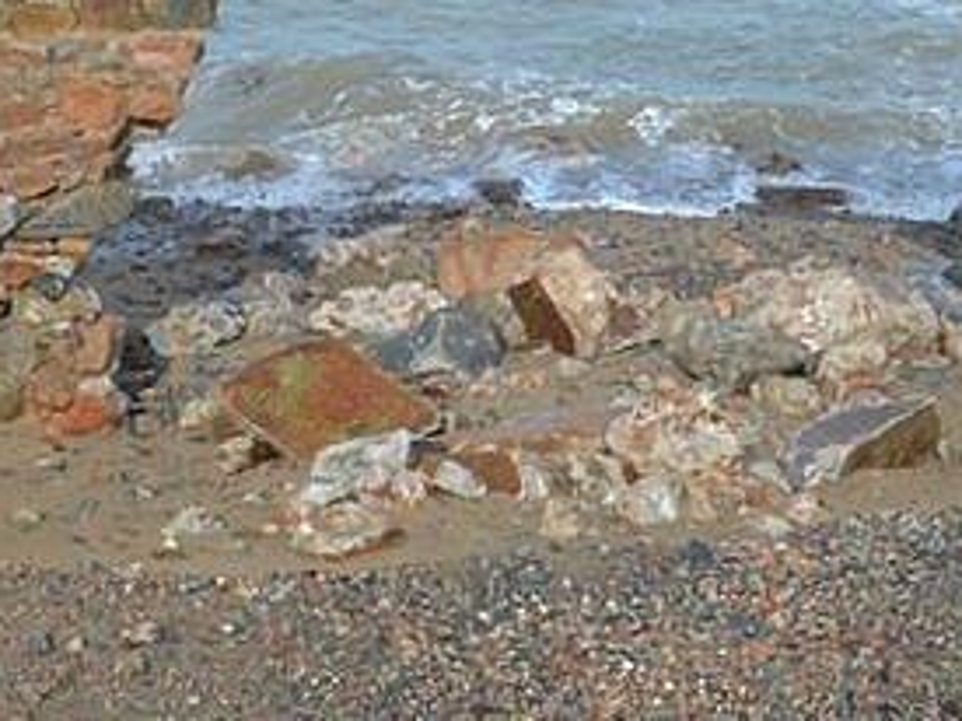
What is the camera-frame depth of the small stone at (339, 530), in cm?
822.7
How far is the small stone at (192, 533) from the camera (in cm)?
832.8
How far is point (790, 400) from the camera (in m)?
9.328
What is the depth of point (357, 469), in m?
8.551
